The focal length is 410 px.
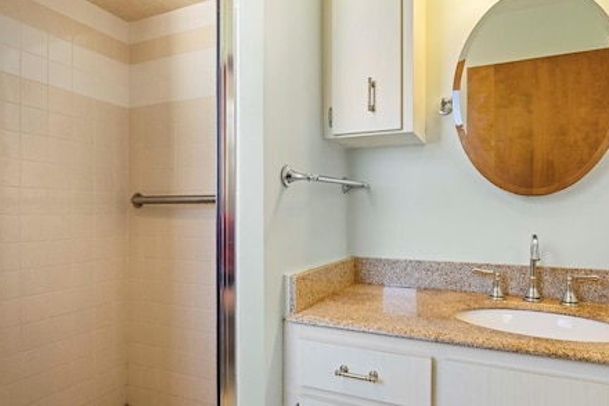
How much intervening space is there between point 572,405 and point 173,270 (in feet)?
5.55

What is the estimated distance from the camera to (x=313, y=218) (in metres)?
1.35

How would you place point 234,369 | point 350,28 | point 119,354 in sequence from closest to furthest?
point 234,369, point 350,28, point 119,354

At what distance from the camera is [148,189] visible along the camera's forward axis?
2072 millimetres

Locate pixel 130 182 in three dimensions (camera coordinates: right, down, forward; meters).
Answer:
(-0.89, -0.10, 2.09)

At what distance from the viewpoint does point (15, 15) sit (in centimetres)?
164

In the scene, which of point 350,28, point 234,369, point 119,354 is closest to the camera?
point 234,369

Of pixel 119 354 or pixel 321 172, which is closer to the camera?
pixel 321 172

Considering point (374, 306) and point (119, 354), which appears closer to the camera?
point (374, 306)

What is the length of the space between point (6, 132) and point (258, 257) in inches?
48.6

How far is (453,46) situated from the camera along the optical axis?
1449 mm

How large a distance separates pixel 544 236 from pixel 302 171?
0.82m

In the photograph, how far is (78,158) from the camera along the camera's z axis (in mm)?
1886

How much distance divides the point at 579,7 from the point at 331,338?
1.27m

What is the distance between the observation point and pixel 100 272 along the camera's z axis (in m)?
1.98

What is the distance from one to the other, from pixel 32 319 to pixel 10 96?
2.99ft

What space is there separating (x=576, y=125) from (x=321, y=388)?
1.13 m

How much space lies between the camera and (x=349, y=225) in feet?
5.26

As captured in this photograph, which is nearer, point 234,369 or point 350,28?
point 234,369

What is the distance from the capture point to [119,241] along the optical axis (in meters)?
2.06

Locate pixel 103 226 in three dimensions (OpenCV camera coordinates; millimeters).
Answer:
(-990, 118, 1998)

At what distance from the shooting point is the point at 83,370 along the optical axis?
6.17 feet

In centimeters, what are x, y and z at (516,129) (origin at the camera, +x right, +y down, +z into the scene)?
(72, -25, 137)
